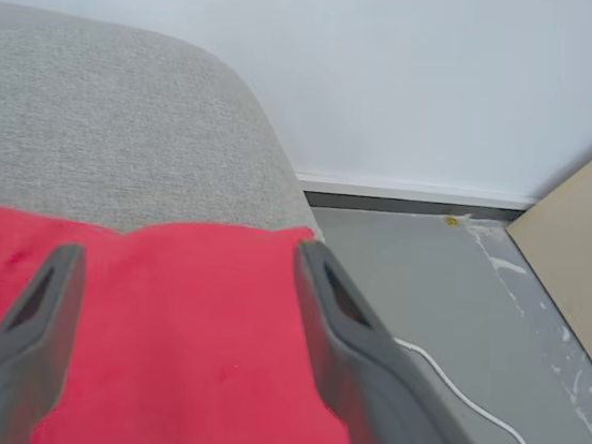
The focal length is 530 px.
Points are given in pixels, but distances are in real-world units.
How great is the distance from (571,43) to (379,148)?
0.238 m

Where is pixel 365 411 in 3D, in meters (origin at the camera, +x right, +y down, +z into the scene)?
(0.010, 0.028, 0.079)

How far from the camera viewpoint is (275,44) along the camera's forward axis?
0.569 meters

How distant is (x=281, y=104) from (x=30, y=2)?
29.2cm

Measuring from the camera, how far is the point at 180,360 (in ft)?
0.614

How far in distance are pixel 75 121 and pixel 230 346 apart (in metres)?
0.166

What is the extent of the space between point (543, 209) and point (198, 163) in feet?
2.380

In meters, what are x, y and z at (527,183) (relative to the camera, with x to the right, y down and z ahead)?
(0.347, -0.057, 0.871)

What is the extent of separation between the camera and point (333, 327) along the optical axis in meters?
0.092

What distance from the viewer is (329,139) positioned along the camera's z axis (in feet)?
2.291

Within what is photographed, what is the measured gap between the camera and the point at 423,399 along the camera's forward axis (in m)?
0.078

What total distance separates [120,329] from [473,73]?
1.940 feet

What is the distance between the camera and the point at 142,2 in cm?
49.0

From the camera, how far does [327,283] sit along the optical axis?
0.101 metres

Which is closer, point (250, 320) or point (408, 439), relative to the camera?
point (408, 439)

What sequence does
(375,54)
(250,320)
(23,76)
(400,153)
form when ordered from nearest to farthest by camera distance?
(250,320) < (23,76) < (375,54) < (400,153)

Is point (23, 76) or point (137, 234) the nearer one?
point (137, 234)

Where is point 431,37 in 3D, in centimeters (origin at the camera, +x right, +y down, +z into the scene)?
(14.4, -20.0, 60.8)

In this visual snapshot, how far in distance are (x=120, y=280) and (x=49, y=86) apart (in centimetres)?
15.9

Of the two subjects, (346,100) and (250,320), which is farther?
(346,100)

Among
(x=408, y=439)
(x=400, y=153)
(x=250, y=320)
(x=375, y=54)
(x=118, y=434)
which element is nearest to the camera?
(x=408, y=439)

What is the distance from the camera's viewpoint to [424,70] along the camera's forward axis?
0.641m

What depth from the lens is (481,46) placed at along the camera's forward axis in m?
0.633
